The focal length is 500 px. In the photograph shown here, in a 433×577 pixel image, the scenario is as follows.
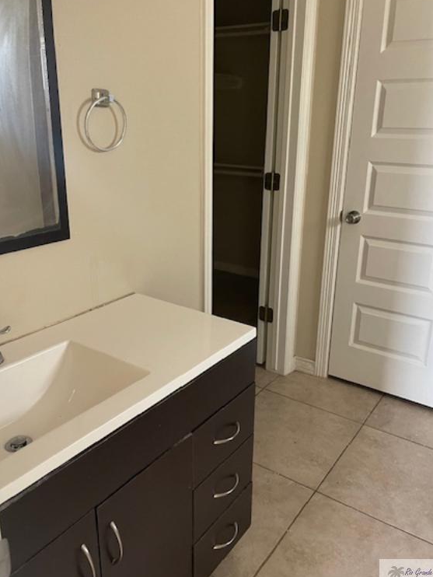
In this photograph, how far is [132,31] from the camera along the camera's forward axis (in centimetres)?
149

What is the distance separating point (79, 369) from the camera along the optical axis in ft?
4.47

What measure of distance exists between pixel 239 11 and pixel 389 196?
7.25 ft

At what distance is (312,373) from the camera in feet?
9.52

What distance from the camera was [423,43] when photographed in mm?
2123

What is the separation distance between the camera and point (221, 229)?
173 inches

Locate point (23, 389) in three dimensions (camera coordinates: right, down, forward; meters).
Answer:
(-0.49, 0.25, 1.28)

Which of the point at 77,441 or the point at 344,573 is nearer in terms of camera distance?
the point at 77,441

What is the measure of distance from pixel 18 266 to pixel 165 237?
0.60 meters

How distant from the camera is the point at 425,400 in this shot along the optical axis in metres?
2.56

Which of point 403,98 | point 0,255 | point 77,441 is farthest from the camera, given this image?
point 403,98

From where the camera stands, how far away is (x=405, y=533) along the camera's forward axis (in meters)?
1.83

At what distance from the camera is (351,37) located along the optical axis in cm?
228

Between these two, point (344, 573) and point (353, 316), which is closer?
point (344, 573)

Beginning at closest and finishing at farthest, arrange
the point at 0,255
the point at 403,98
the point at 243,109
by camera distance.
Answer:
the point at 0,255, the point at 403,98, the point at 243,109

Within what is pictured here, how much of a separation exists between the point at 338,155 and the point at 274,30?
26.7 inches

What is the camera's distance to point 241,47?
3.80 m

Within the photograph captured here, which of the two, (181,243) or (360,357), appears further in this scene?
(360,357)

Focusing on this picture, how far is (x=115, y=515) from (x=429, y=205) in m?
1.91

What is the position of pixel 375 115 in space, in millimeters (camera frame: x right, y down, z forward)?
(759, -824, 2329)

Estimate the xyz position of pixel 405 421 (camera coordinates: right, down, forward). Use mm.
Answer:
(938, 661, 2477)

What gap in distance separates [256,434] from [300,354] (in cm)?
69

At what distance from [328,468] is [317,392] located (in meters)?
0.61
